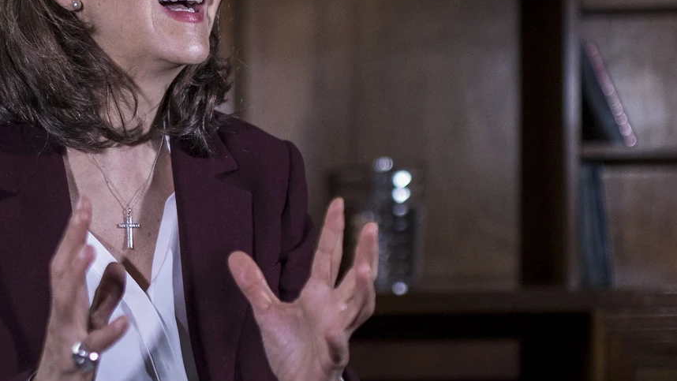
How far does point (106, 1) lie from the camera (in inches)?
51.7

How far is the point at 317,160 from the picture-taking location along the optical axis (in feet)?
9.94

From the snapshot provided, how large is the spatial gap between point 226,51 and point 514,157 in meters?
1.61

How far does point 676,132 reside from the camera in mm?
3133

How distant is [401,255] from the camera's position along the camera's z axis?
2770mm

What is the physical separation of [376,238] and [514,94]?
2145 mm

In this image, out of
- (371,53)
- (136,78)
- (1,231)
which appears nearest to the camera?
(1,231)

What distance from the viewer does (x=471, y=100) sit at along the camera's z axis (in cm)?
308

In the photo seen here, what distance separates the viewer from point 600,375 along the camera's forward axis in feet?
8.48

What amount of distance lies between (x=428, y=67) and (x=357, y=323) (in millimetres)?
2126

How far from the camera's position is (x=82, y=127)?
1.27 metres

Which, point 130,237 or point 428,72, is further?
point 428,72

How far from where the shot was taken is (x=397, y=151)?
10.0ft

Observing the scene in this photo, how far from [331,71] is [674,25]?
0.93m

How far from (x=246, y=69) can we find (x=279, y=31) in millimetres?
142

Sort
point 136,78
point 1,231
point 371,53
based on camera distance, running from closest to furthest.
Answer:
point 1,231
point 136,78
point 371,53

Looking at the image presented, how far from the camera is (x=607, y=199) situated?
10.1 ft

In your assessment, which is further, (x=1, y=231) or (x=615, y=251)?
(x=615, y=251)

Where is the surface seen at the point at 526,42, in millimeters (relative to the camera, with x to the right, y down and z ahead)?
(501, -394, 3075)

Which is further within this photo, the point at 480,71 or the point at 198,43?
the point at 480,71

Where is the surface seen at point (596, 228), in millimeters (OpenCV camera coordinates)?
(637, 96, 2821)

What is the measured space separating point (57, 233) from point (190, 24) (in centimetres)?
31

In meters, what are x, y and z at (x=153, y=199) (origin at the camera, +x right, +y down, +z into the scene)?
(-0.22, 0.01, 1.31)
